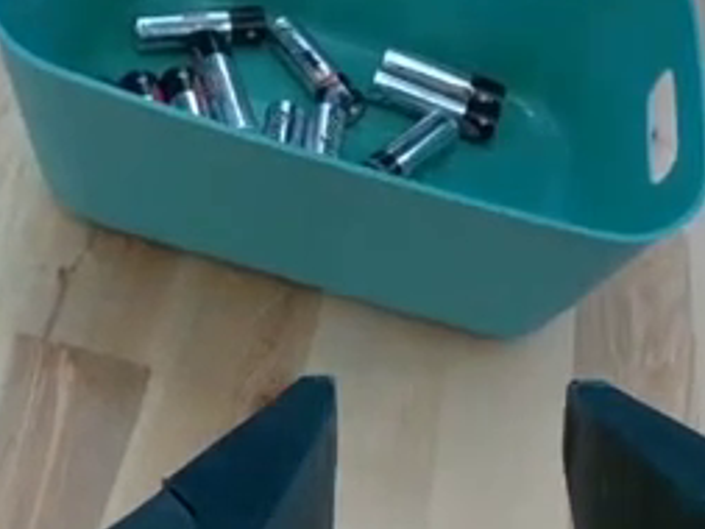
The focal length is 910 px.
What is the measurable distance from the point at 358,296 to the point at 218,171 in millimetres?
67

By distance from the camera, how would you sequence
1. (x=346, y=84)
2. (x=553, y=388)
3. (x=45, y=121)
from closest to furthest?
(x=45, y=121) → (x=553, y=388) → (x=346, y=84)

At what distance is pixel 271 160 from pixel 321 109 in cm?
9.8

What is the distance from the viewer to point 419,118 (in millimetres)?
343

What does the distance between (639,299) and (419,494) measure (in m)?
0.12

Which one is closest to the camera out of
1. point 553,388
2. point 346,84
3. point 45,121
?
point 45,121

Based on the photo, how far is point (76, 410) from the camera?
0.834ft

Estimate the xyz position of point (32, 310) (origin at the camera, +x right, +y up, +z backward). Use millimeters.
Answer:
(-94, -14, -268)

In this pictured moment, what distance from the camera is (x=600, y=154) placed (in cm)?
32.3

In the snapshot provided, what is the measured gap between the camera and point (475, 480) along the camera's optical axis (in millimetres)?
270

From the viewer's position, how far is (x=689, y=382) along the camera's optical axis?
1.015ft

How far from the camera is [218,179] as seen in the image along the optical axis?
24.2cm

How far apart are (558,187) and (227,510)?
0.28 meters

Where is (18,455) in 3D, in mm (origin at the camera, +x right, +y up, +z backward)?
(-90, -51, -244)

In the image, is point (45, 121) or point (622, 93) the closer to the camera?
point (45, 121)

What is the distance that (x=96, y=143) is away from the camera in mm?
240

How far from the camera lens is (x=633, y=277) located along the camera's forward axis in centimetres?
33.1

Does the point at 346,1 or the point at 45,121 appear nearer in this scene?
the point at 45,121

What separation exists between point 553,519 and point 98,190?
16.5cm

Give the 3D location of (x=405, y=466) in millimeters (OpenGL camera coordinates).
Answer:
(16, -60, -267)

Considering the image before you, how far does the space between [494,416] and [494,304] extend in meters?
0.04

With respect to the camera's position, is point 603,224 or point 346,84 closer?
point 603,224

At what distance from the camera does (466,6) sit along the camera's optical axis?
339 millimetres
